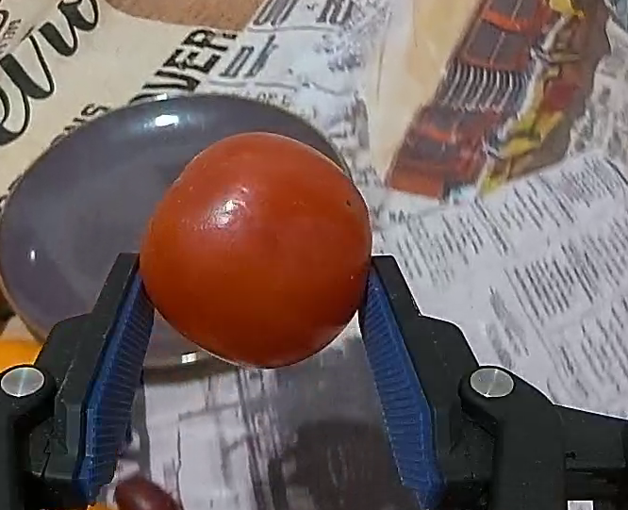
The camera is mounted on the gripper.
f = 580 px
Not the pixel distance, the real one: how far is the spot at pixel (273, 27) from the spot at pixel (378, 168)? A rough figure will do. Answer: 19 centimetres.
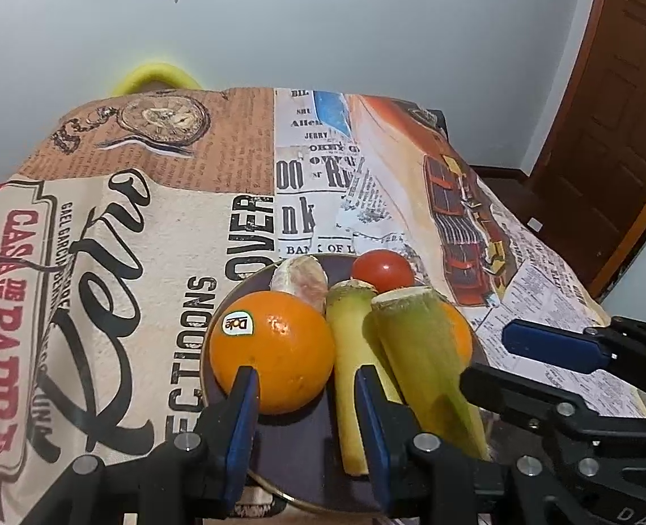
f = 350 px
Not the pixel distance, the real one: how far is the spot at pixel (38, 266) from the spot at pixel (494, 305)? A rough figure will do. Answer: 41 centimetres.
